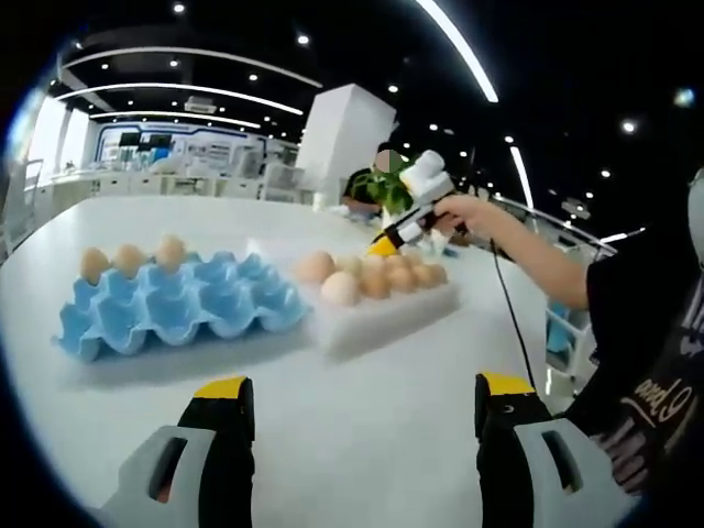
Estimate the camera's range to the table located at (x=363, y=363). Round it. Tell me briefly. 20 cm or so.
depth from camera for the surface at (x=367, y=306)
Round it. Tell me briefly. Depth: 23 cm.
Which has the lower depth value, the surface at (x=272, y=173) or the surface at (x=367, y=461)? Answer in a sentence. The closer one is the surface at (x=367, y=461).
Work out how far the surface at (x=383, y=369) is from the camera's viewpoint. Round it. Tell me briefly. Somewhere near 20 cm.
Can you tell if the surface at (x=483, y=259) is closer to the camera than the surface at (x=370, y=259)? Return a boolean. False
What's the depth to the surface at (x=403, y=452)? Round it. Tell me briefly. Roughly 12 cm from the viewpoint.
